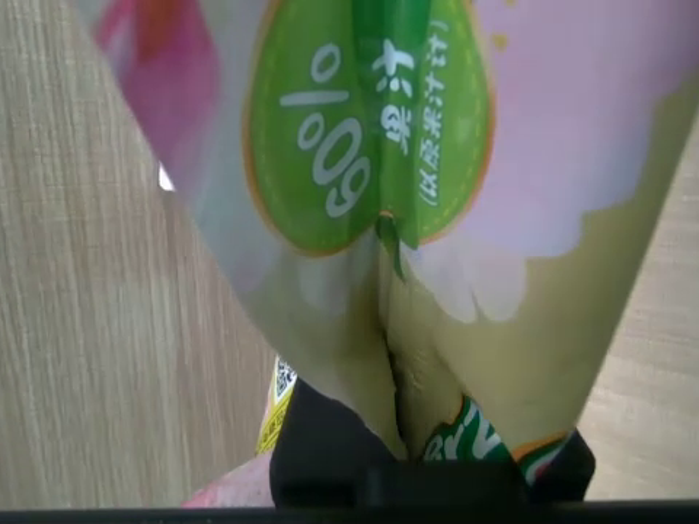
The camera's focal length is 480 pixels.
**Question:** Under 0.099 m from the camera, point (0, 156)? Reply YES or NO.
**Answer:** NO

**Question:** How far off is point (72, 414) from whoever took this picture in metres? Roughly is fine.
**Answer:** approx. 0.25 m

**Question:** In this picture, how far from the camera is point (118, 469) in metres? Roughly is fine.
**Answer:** approx. 0.26 m

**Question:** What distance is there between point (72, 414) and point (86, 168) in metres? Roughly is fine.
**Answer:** approx. 0.13 m

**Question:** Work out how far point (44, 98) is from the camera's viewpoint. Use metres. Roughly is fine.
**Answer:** approx. 0.22 m

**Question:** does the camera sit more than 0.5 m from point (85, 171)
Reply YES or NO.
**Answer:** NO

